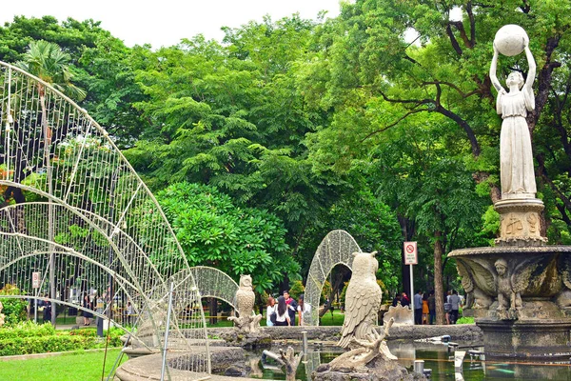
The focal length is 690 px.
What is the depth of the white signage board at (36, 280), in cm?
1603.1
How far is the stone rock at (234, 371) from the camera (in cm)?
1120.3
